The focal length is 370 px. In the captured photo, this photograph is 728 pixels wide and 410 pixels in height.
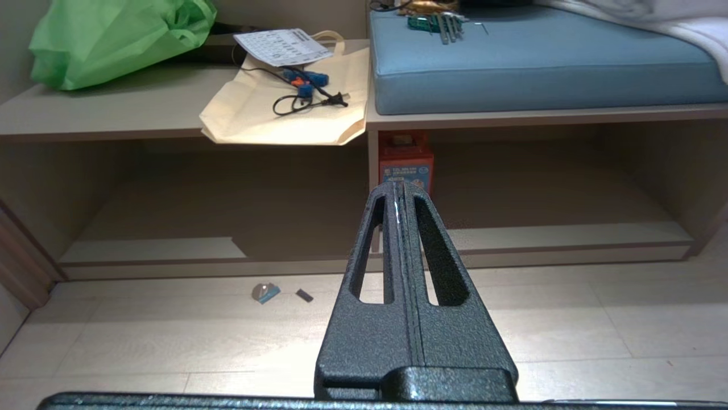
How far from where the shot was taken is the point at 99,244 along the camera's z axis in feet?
3.096

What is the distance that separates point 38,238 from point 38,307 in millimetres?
170

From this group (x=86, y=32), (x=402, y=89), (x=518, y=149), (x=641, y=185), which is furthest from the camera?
(x=518, y=149)

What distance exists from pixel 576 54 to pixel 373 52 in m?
0.375

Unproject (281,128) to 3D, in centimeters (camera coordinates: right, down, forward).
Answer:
(-14.9, -13.8, 64.6)

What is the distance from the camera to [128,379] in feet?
2.458

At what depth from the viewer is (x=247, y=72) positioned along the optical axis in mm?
832

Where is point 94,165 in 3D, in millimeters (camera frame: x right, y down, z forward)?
(-765, -119, 1026)

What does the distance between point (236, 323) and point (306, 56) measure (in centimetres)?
65.4

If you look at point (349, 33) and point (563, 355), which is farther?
point (349, 33)

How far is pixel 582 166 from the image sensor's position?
114.4 cm

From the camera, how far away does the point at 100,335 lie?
0.825m

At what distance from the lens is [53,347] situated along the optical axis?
2.643 ft

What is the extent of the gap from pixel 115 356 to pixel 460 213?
0.879 meters

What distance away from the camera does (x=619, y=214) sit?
979 mm

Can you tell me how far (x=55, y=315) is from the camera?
86.7 cm

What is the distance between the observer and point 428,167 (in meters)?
0.875

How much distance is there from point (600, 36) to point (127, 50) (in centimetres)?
97.4

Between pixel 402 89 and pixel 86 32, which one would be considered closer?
pixel 402 89

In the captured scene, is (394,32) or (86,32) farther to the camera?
(86,32)

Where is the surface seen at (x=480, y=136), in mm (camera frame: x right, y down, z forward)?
(387, -241, 1254)

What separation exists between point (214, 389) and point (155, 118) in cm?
53.9

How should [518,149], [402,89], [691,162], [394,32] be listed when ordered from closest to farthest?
[402,89] < [394,32] < [691,162] < [518,149]
